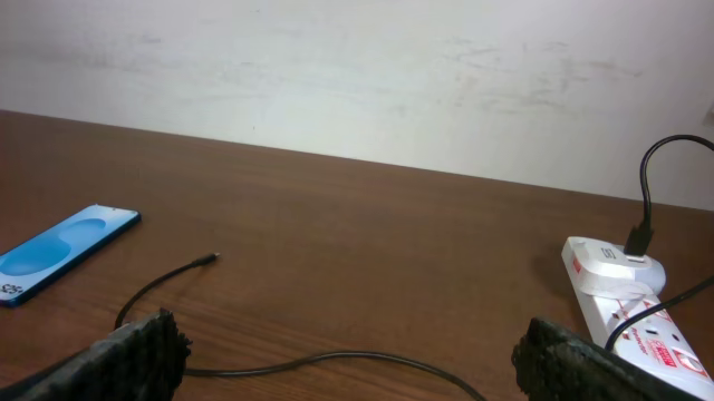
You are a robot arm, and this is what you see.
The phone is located 0.405 m from the end effector's fingertips.
